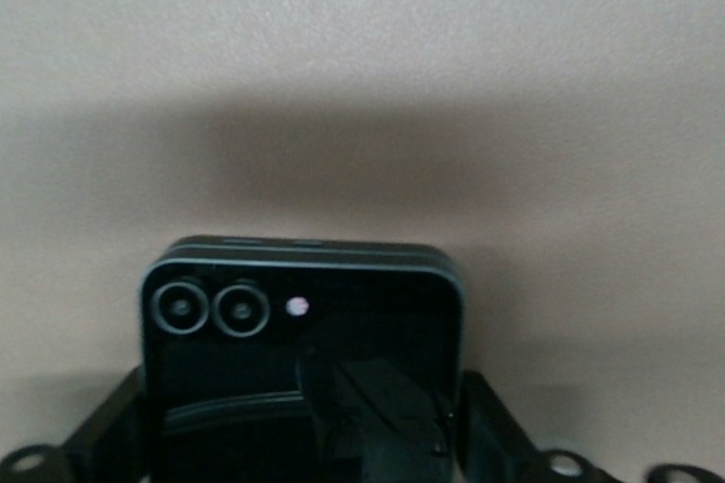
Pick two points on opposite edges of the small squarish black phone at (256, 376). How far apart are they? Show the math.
True size ≈ 7.0 cm
Edge pixels: (144, 376), (458, 376)
Size in the image = 458 - 144 = 314 px
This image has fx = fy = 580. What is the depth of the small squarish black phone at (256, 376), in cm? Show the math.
Distance = focal length × true size / size in the image = 580 × 7.0 / 314 = 12.9 cm
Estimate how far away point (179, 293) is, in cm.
12.5
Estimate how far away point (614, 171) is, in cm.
13.3
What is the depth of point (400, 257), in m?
0.127
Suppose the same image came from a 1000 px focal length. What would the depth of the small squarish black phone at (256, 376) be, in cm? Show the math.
Distance = focal length × true size / size in the image = 1000 × 7.0 / 314 = 22.3 cm
